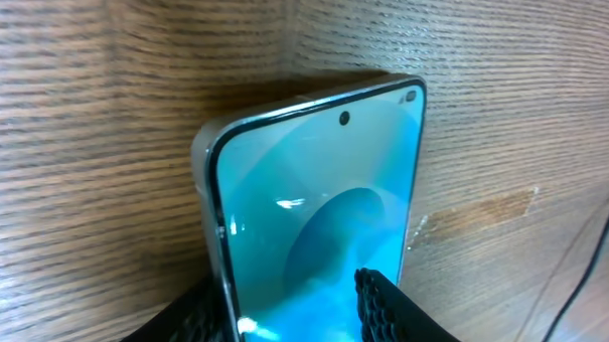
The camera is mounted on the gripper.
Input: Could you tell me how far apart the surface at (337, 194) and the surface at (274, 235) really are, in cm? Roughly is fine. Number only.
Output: 2
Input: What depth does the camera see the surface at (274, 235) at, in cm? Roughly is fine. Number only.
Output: 8
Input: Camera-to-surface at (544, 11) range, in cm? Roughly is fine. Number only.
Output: 12
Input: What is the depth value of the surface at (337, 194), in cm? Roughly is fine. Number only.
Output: 9
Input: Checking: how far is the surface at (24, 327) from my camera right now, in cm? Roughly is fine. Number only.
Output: 7
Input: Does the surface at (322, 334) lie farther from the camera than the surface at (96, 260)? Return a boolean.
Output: True
